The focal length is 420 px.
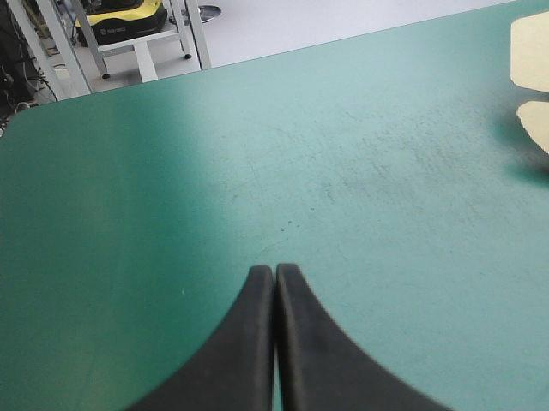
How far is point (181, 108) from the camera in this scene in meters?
0.666

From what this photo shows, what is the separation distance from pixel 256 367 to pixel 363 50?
29.15 inches

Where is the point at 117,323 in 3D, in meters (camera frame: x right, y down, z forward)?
(-0.134, 0.122, 0.373)

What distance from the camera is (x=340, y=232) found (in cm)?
42.0

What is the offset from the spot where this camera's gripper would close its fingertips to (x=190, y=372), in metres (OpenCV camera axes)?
(-0.015, -0.001, -0.051)

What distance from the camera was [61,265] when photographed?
17.19 inches

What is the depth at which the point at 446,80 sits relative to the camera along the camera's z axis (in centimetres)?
62.5

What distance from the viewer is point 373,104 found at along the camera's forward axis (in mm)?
599

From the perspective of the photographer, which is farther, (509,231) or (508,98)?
(508,98)

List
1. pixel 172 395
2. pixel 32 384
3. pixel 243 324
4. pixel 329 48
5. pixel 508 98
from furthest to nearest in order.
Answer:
pixel 329 48 > pixel 508 98 > pixel 32 384 > pixel 243 324 > pixel 172 395

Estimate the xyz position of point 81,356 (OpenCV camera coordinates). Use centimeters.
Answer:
(-15.6, 14.2, 35.2)

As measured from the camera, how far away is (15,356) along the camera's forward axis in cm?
36.0

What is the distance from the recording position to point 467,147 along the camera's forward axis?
1.629 ft

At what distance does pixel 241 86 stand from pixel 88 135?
0.248 meters

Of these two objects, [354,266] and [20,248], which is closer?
[354,266]

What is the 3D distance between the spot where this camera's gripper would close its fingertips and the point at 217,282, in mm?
284

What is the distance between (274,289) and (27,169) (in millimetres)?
589

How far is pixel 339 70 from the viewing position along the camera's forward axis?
69.6 cm

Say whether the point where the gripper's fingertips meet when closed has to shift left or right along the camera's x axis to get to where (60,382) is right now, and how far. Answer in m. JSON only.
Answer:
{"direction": "left", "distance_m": 0.167}

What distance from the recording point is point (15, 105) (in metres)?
2.160

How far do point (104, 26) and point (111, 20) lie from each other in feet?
0.197

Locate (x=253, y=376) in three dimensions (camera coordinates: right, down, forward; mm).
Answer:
(-3, 30, 67)

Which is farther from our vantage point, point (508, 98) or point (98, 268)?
point (508, 98)

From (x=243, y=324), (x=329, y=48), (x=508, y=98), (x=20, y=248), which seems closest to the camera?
(x=243, y=324)

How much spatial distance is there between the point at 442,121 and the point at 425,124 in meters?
0.022

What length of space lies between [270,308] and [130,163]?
509 millimetres

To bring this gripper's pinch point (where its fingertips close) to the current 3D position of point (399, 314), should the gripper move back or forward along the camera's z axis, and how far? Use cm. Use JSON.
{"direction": "forward", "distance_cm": 22.4}
